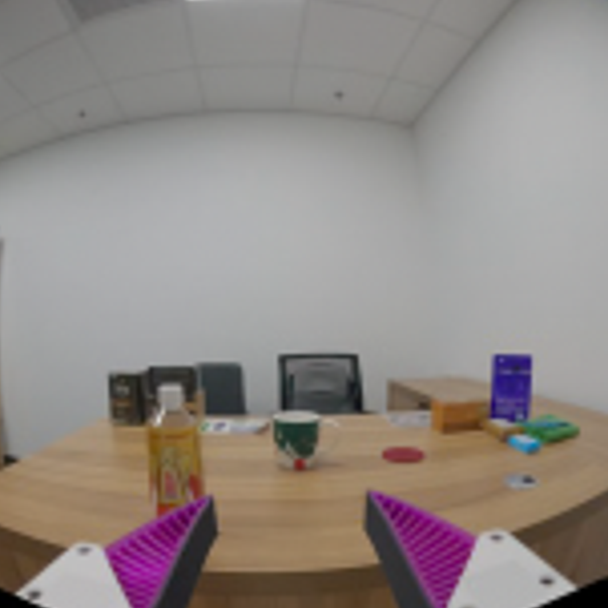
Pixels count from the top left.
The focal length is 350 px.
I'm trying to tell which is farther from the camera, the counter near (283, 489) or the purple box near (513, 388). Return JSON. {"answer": "purple box"}
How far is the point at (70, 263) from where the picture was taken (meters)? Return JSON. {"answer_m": 1.93}
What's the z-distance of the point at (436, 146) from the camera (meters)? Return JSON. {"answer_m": 2.04}
